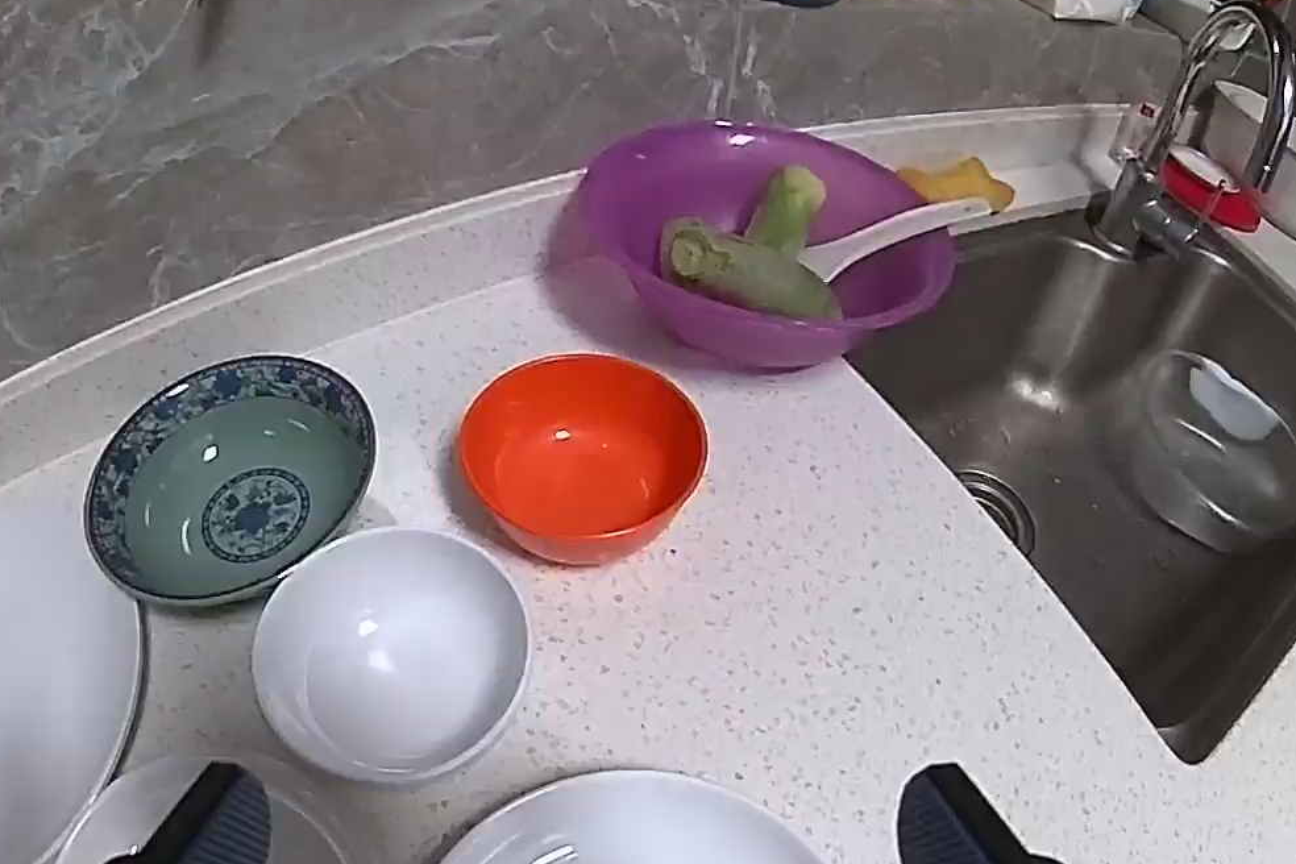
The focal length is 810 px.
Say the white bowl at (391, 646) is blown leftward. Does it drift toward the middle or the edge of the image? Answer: the edge
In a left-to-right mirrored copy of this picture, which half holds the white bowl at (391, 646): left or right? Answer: right
